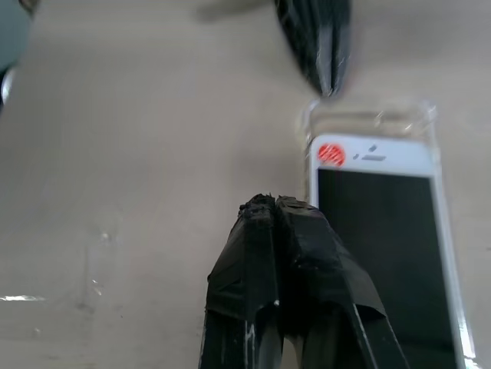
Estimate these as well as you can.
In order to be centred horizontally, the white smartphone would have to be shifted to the left.
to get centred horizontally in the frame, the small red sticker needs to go left.
